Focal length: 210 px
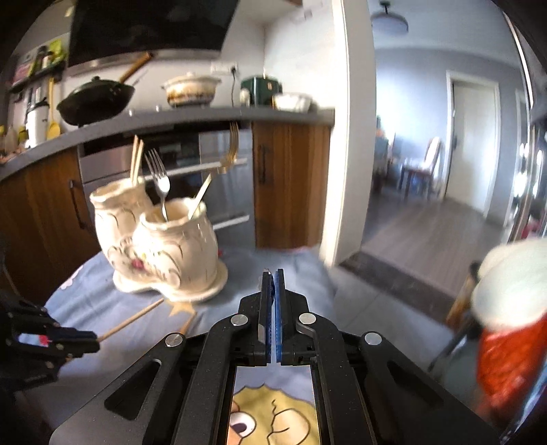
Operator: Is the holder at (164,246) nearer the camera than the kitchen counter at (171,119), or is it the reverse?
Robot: Going with the holder.
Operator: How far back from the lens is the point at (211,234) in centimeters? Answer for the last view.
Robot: Depth: 24.2 centimetres.
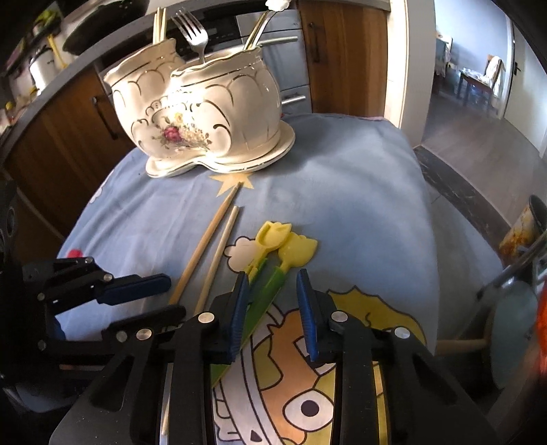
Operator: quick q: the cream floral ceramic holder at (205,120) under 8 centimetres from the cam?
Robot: no
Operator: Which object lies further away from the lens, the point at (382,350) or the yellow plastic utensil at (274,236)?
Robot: My answer is the yellow plastic utensil at (274,236).
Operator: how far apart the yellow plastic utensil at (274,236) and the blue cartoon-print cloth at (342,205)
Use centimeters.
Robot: ~6.0 centimetres
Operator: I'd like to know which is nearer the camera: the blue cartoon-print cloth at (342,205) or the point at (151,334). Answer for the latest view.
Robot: It's the point at (151,334).
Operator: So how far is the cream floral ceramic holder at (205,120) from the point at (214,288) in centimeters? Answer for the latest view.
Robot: ~12.6 centimetres
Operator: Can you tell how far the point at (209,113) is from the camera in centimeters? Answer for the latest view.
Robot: Its depth is about 13.7 centimetres.
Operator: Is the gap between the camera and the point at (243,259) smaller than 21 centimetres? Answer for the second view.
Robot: yes
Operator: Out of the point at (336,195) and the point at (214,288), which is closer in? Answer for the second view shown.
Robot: The point at (214,288) sits closer.
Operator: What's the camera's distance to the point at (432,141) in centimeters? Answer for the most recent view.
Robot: It's about 100.1 centimetres away.
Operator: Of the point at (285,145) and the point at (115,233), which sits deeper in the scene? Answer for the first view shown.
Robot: The point at (285,145) sits farther back.
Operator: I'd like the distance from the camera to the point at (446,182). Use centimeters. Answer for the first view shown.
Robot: I'd estimate 246.4 centimetres.
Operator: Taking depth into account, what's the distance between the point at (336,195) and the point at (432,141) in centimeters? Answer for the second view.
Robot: I get 138.6 centimetres.
